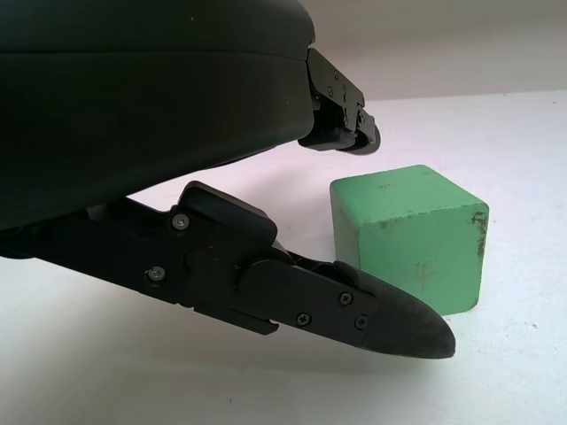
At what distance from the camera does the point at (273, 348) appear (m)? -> The camera is 0.137 metres from the point at (273, 348).
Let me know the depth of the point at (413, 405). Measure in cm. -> Looks like 10.9 centimetres.
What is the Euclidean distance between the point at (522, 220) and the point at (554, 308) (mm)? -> Best guess: 73 millimetres.
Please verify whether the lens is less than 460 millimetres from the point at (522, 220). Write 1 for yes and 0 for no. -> 1
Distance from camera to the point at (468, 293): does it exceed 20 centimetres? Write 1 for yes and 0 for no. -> 0
